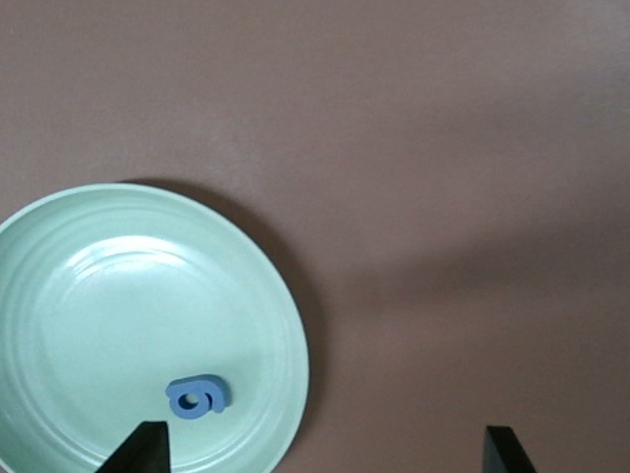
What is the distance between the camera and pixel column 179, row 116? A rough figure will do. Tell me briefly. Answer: Roughly 0.30 metres.
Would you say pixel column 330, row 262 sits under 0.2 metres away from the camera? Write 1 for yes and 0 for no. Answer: 0
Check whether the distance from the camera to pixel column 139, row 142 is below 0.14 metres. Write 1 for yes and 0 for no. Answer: 0
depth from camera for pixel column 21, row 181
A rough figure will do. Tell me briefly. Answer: Depth: 0.32 metres.
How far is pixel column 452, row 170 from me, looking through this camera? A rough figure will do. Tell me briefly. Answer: Around 0.29 metres.
